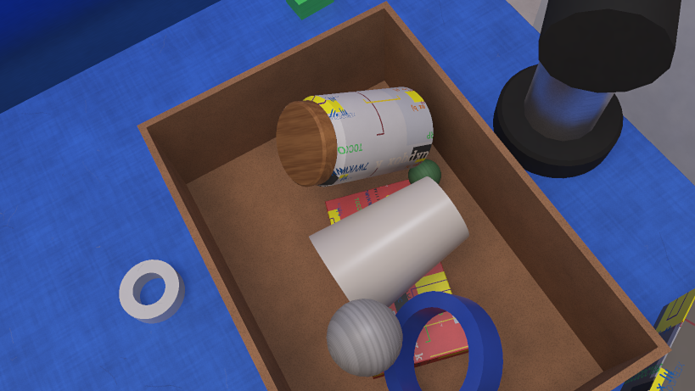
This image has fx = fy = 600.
lens-to-jar @ (x=353, y=136) distance = 19 inches
measured depth of the cup @ (x=391, y=242) = 19 inches
the surface at (x=368, y=159) z-depth = 20 inches
measured depth of the surface at (x=249, y=253) = 23 inches
farther one between the surface at (x=255, y=153) and the surface at (x=384, y=216) = the surface at (x=255, y=153)
camera-nearest of the surface at (x=415, y=344) and the surface at (x=498, y=108) = the surface at (x=415, y=344)
